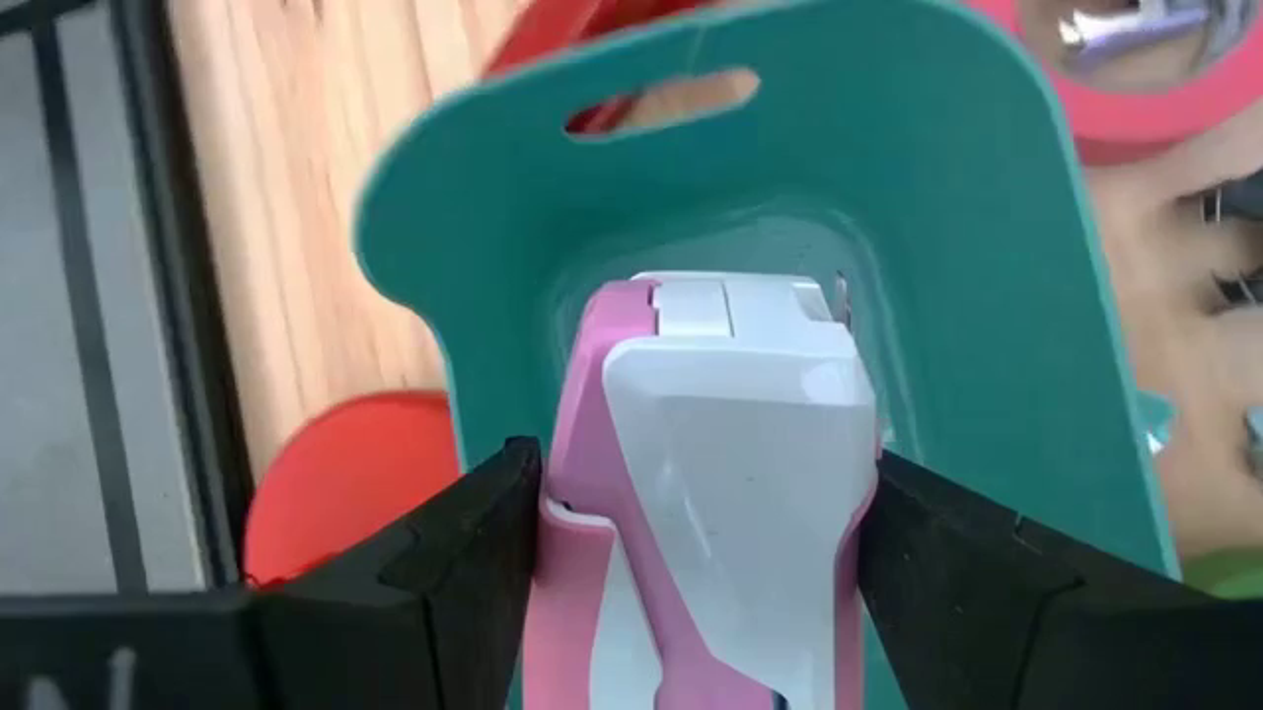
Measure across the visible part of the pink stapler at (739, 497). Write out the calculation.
Actual size ≈ 4.3 cm
Edges: (546, 485), (865, 505)
Apparent size = sqrt((865 - 546)^2 + (505 - 485)^2) = 320 px
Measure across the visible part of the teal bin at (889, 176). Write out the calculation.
Actual size ≈ 18.7 cm
Edges: (374, 177), (1111, 296)
Apparent size = sqrt((1111 - 374)^2 + (296 - 177)^2) = 747 px
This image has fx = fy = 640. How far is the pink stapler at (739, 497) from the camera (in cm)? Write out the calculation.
Distance = focal length * actual size / apparent size = 640 * 4.3 / 320 = 8.6 cm
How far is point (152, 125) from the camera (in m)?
0.32
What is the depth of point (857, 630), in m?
0.09
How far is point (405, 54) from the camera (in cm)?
30.9
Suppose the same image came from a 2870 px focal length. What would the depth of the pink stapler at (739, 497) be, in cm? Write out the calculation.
Distance = focal length * actual size / apparent size = 2870 * 4.3 / 320 = 38.6 cm
